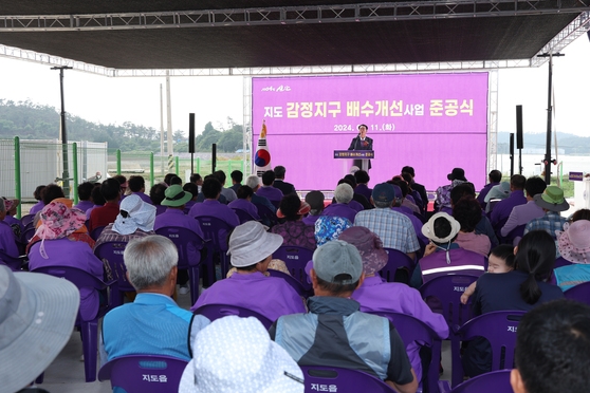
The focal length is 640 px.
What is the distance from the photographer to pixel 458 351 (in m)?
3.34

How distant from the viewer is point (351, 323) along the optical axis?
209 cm

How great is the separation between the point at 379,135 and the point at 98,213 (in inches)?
417

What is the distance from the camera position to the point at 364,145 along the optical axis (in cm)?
1343

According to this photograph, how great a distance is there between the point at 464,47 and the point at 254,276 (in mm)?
11743

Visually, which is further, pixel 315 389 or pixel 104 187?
pixel 104 187

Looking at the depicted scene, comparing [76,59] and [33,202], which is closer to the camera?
[33,202]

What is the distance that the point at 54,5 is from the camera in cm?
1033

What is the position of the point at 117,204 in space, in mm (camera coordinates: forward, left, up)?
(6137, 1702, -76)

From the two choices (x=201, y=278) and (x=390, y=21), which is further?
(x=390, y=21)

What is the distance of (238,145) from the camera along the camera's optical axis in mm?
35831

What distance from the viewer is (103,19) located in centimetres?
1165

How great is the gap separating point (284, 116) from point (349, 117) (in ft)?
5.35

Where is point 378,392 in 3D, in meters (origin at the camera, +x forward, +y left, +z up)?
(2.02, -0.26, -0.62)

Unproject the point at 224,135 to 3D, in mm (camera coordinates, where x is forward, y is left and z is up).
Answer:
(36186, 3989, 3450)

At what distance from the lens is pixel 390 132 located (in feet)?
51.1

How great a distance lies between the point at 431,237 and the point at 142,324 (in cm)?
217

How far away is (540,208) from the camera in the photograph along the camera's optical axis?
228 inches

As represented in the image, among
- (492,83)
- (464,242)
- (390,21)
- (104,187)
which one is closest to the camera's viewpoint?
(464,242)

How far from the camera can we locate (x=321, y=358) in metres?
2.07

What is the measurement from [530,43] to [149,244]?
12.6 meters

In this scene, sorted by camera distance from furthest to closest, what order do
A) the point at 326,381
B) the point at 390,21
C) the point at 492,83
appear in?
the point at 492,83, the point at 390,21, the point at 326,381

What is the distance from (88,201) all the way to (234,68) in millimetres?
10687
